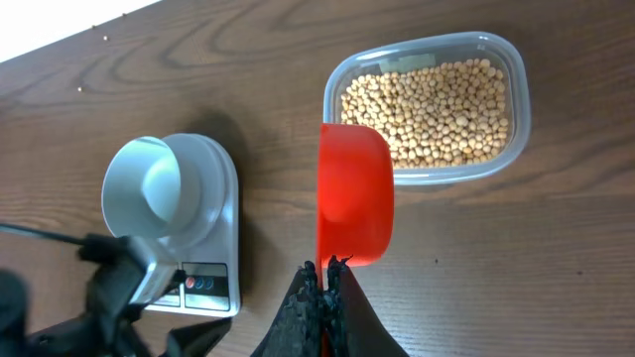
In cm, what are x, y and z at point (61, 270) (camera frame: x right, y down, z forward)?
(-40.1, 14.8, 50.5)

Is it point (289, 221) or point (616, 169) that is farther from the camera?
point (289, 221)

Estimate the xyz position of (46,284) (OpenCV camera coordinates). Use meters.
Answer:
(-0.432, 0.173, 0.514)

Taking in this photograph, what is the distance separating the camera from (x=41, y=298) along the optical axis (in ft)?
1.682

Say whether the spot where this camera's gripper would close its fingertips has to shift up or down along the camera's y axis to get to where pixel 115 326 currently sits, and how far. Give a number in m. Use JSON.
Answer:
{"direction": "down", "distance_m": 0.084}

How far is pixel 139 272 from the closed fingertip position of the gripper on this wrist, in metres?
0.208

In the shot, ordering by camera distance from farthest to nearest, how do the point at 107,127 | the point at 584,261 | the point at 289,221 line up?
the point at 107,127 → the point at 289,221 → the point at 584,261

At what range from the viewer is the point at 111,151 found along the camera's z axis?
500 millimetres

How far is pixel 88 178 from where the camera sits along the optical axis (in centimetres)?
51.1

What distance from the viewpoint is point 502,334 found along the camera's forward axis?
10.92 inches

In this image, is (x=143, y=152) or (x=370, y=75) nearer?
(x=370, y=75)

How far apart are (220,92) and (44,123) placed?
393mm

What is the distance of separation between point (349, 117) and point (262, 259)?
0.633 ft

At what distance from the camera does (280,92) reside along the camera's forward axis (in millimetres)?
398

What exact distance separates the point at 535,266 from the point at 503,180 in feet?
0.255

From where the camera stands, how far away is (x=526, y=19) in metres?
0.307

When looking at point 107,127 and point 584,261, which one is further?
point 107,127

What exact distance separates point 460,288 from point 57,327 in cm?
34.0

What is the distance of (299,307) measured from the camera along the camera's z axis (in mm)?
74

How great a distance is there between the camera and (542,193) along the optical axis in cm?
28.1

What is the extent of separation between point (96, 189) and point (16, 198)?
21.6 cm

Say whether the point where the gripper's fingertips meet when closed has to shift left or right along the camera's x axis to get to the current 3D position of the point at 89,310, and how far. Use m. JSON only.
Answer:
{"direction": "left", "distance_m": 0.188}

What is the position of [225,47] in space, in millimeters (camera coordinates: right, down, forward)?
(-122, -178, 442)

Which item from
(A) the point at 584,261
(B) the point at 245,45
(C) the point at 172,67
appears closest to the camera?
(A) the point at 584,261

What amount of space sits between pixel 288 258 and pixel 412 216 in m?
0.144

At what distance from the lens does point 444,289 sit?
0.300 metres

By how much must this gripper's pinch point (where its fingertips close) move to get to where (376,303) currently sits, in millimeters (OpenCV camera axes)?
(62, 92, 226)
